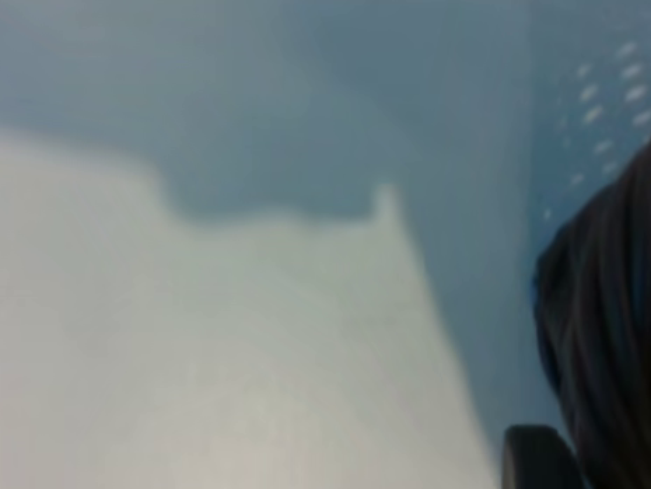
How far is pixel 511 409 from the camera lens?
149 millimetres

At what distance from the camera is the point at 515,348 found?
0.146 m

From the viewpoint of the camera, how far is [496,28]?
132mm

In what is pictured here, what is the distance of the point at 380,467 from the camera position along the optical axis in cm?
14.5

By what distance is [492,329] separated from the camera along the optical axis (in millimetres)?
145

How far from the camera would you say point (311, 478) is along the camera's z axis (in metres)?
0.145

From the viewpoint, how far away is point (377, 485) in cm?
14.5

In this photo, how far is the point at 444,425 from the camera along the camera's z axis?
0.481 feet

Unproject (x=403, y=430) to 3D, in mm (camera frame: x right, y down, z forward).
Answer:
(16, 37, 145)

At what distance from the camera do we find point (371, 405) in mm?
144
